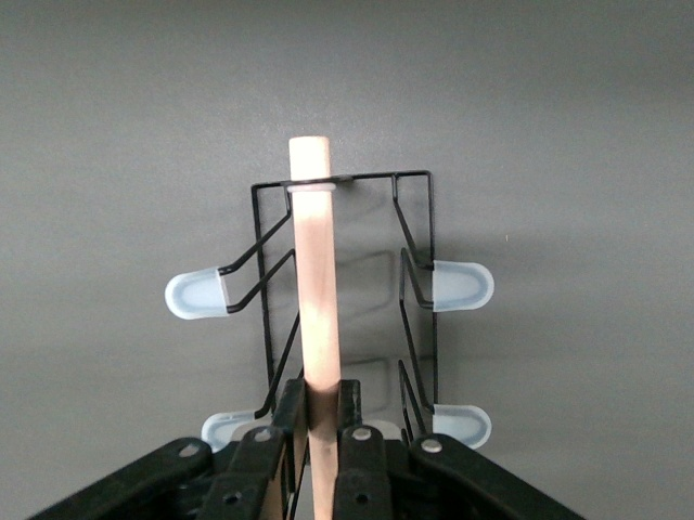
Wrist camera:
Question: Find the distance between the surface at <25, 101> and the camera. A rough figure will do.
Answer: ~308 millimetres

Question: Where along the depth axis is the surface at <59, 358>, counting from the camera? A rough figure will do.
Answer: ~344 millimetres

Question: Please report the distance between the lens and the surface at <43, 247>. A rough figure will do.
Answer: ~327 millimetres

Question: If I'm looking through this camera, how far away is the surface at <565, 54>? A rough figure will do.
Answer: ~292 millimetres

